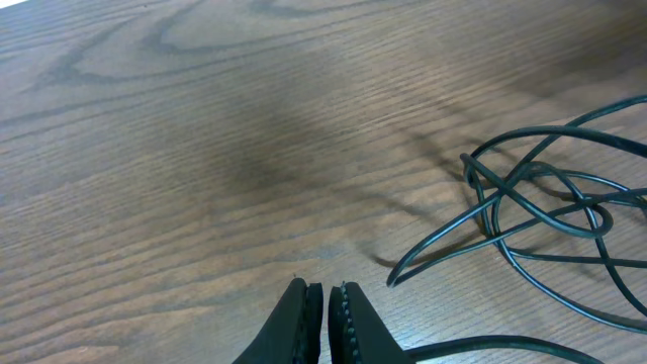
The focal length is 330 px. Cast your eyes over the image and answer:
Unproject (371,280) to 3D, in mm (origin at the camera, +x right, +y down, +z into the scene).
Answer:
(35, 75, 252)

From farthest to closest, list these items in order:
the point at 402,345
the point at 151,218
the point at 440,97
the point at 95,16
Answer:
the point at 95,16, the point at 440,97, the point at 151,218, the point at 402,345

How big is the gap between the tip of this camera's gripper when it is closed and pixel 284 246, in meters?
0.17

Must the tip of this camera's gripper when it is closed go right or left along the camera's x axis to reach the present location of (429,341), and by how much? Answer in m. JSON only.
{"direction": "right", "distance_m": 0.077}

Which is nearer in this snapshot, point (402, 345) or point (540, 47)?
point (402, 345)

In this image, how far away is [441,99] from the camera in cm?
29.6

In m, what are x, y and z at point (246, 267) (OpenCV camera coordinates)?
(-0.062, 0.066, 0.255)

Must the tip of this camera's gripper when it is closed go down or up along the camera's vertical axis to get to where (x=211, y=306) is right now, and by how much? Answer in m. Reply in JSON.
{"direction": "down", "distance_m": 0.060}

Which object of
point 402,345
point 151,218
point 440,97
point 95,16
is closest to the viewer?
point 402,345

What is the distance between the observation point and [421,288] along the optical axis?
0.25 m

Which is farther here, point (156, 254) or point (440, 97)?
point (440, 97)

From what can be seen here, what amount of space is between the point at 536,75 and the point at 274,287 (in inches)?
11.84

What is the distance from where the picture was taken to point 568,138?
28.5 cm

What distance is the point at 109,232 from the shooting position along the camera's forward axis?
26.3cm

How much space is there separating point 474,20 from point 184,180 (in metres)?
0.31

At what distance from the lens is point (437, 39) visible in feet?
1.03

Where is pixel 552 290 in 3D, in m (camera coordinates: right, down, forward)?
(0.173, 0.082, 0.248)

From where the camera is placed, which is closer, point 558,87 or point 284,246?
point 284,246

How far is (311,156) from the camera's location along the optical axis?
0.28m

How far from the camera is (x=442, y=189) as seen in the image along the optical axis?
0.894 ft

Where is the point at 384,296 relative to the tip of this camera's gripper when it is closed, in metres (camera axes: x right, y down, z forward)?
(0.046, 0.053, 0.154)

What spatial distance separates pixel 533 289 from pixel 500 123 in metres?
0.14

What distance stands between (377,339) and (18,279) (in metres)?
0.32

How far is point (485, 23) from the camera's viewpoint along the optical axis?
318 mm

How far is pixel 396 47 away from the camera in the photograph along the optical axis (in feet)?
1.02

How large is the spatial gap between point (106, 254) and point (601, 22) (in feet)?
1.63

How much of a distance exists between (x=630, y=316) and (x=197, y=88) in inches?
15.65
